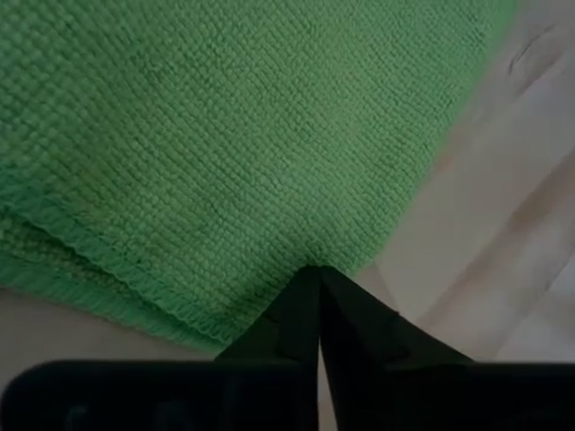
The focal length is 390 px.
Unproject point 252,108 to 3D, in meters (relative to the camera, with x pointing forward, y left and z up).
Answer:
(0.092, 0.008, 0.025)

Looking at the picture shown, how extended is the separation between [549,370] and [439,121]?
0.102m

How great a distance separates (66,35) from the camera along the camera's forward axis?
72 millimetres

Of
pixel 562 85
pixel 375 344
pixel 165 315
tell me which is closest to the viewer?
pixel 375 344

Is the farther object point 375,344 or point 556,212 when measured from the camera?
point 556,212

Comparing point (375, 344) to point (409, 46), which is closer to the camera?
point (375, 344)

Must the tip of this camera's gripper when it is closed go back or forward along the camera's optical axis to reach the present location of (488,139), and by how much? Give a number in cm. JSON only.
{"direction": "forward", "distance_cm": 3.1}

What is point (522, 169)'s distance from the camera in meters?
0.153

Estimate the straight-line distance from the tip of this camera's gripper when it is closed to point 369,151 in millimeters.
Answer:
41

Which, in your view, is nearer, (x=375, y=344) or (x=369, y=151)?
(x=375, y=344)

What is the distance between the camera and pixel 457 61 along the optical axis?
12.4cm

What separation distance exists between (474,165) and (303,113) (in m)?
0.075

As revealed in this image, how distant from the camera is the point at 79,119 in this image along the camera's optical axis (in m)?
0.075

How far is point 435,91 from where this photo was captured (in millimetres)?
121

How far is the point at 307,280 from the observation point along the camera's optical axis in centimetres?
9.1

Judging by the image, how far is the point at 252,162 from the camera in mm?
94

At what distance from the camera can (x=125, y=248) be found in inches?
3.25

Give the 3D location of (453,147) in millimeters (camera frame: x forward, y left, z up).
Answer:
(132, -57, 23)

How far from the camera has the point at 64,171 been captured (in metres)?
0.074

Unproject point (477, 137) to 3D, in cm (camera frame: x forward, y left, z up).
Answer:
(13.7, -6.7, 2.8)

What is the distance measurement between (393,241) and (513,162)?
65mm

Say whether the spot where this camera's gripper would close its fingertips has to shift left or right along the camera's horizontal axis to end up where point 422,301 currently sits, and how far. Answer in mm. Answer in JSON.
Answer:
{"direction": "right", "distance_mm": 38}

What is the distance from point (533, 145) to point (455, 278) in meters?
0.064

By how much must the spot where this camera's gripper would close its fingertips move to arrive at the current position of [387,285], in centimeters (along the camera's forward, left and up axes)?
(1.6, -2.3, -0.3)

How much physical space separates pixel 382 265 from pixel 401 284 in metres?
0.012

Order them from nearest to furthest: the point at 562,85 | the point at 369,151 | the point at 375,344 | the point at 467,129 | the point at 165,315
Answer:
the point at 375,344 < the point at 165,315 < the point at 369,151 < the point at 467,129 < the point at 562,85
